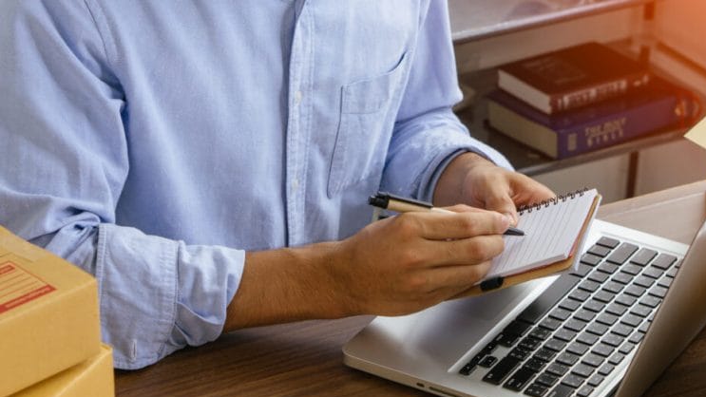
| depth reading for the silver laptop (m) | 1.39 |
| real distance the spiral notebook near (543, 240) to the silver laptop near (594, 311) (m) | 0.08 |
| Distance (the black pen near (416, 205), the laptop keyboard near (580, 326)) (m) | 0.16 |
